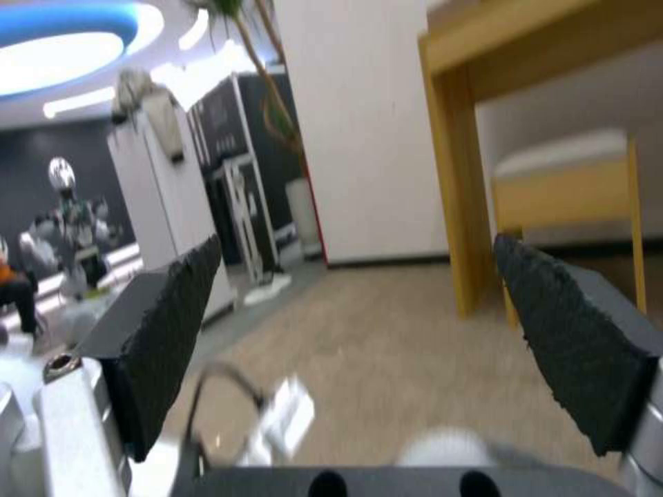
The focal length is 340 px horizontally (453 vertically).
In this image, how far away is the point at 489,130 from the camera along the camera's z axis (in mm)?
1528

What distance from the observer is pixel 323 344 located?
58.40 inches

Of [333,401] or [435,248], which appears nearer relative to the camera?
[333,401]

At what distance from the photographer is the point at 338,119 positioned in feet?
6.725

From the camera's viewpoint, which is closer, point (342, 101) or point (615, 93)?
point (615, 93)

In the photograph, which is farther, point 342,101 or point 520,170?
point 342,101

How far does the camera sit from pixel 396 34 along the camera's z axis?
170.5 centimetres

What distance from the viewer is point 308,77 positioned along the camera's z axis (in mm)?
2129

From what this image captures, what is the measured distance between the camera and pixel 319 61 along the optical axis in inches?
80.59

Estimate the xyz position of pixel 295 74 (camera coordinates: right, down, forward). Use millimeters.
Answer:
(-237, -864, 2194)

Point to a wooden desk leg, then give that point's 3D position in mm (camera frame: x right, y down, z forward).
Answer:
(455, 179), at (467, -205, 1269)

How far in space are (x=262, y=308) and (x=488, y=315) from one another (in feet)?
4.564

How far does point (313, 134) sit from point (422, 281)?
39.95 inches

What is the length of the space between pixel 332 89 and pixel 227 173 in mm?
960

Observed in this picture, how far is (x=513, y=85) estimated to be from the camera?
1344mm

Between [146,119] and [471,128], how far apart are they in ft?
5.921

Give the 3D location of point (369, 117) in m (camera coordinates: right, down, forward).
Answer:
(0.214, -0.572, 1.919)

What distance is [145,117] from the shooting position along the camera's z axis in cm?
200.0
